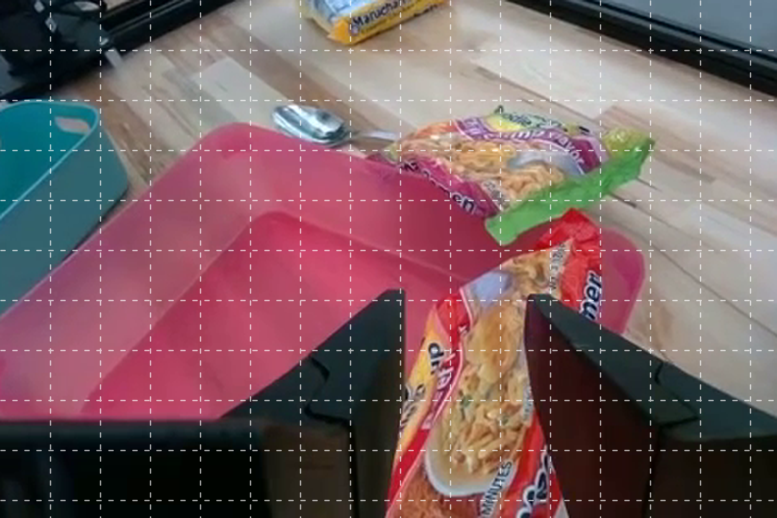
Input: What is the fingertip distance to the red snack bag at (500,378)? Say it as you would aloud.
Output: Seventy-five millimetres.
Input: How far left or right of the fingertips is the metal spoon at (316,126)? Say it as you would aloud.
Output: Left by eighty-six millimetres.
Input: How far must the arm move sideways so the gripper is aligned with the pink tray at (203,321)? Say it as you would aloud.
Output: Left by one hundred thirty-seven millimetres.
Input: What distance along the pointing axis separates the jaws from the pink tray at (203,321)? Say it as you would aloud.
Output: One hundred seventy-nine millimetres.
